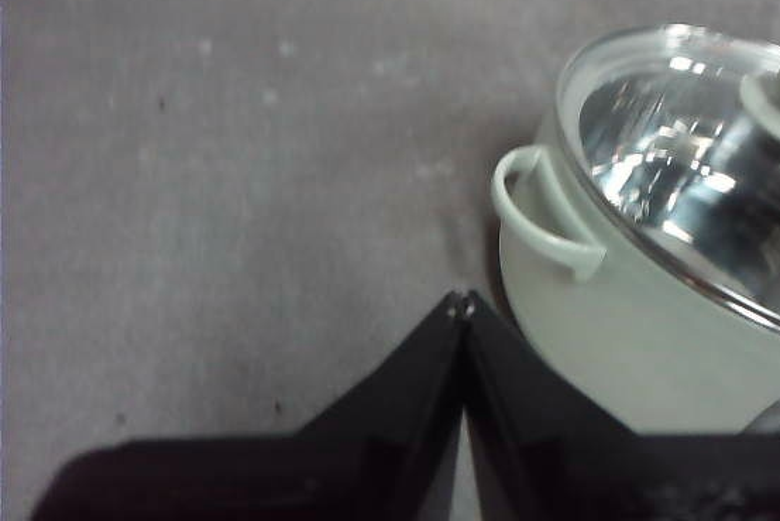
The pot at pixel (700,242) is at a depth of 44.4cm.
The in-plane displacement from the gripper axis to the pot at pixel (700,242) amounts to 16.5cm right and 12.2cm down.
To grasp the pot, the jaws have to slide right.
